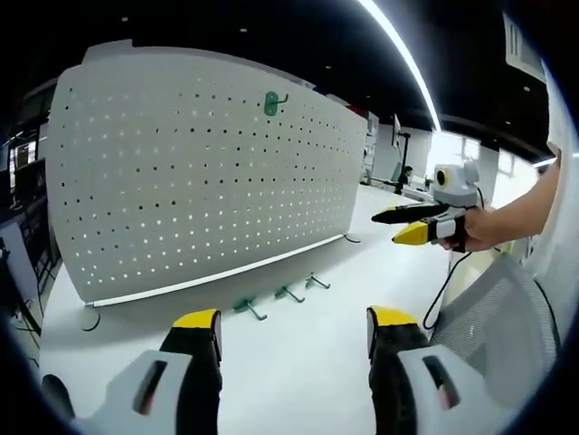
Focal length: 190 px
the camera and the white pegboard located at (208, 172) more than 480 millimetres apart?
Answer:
No
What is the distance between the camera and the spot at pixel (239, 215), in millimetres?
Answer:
Approximately 323 millimetres
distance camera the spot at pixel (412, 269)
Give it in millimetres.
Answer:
Approximately 435 millimetres
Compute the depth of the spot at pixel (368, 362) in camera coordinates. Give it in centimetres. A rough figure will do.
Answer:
Approximately 19 centimetres
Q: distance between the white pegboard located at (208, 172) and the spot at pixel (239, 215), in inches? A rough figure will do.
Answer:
Approximately 4 inches
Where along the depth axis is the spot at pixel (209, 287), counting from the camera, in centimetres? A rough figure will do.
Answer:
Approximately 30 centimetres
